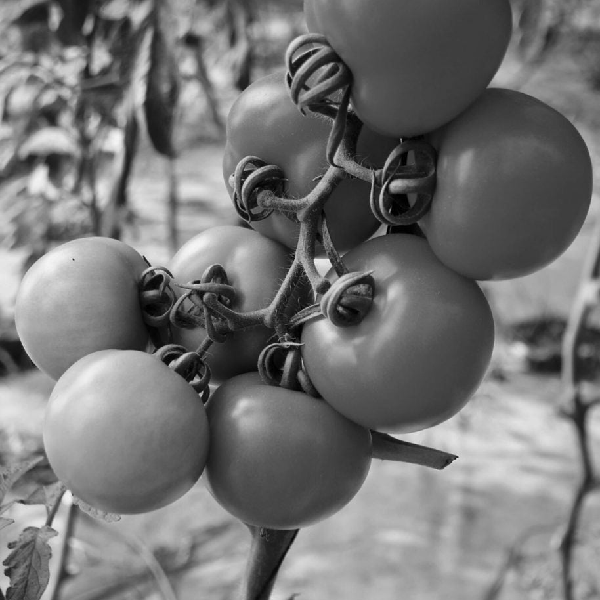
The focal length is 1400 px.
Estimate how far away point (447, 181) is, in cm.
47.9
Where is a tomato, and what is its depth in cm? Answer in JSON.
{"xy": [410, 21], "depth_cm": 46.0}
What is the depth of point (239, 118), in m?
0.528
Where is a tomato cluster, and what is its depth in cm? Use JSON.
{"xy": [304, 206], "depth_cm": 50.0}
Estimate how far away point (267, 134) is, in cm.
52.3
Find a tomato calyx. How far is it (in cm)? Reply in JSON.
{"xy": [405, 184], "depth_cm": 47.6}
